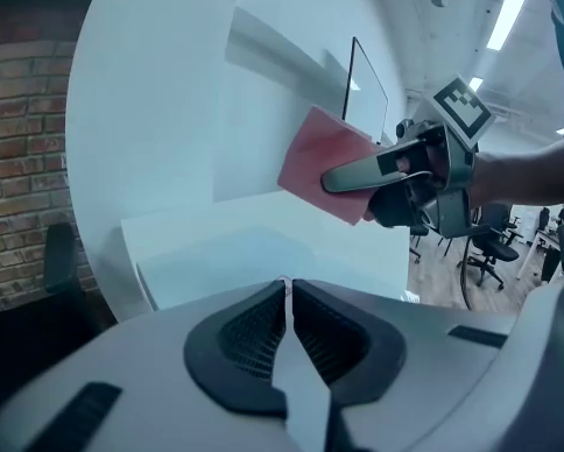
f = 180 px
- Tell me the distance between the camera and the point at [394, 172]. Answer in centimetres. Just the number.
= 13.6
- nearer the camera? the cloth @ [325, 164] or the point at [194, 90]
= cloth @ [325, 164]
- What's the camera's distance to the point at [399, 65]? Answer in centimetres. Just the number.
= 195.0
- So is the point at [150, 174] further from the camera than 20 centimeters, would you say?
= Yes
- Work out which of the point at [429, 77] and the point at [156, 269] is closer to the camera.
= point at [156, 269]
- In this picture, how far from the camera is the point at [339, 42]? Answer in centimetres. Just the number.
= 73.5
